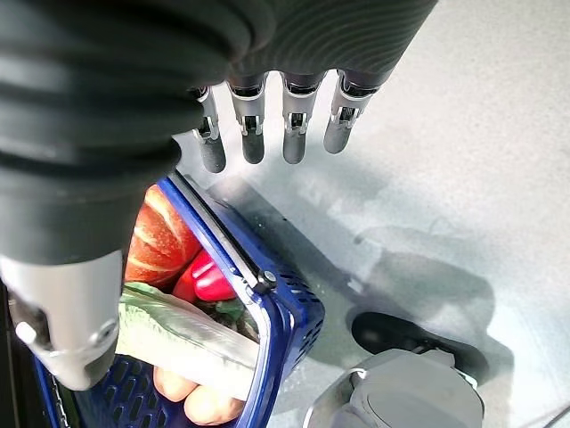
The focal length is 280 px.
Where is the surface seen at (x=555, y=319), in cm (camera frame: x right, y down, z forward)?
(42.9, 13.8, 42.5)

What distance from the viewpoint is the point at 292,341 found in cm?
26.4

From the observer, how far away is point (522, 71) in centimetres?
49.2

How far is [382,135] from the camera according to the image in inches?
22.49

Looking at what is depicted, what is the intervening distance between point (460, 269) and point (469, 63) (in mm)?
384

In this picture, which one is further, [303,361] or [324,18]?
[303,361]

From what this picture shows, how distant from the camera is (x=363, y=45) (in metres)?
0.078

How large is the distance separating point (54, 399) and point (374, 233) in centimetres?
54.6

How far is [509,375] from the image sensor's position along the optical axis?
1.440ft

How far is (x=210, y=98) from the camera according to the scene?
0.419ft

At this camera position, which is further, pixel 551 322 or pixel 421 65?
pixel 421 65

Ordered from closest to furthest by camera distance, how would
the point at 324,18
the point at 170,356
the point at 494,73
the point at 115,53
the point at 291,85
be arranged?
the point at 115,53 → the point at 324,18 → the point at 291,85 → the point at 170,356 → the point at 494,73

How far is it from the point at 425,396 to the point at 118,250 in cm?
24.9

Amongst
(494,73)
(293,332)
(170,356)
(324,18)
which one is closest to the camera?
(324,18)

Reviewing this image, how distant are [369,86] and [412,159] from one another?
0.492 m

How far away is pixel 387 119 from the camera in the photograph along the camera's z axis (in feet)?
1.878

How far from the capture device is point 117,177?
54 mm

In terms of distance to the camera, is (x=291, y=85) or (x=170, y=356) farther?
(x=170, y=356)

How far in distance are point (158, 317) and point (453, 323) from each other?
1.550 ft

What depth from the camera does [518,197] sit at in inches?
18.34

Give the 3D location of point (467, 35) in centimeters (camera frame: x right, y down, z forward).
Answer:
(37.4, -36.8, 54.1)

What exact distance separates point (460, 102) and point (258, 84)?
56.0cm

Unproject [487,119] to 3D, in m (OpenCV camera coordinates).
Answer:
(0.383, -0.193, 0.504)
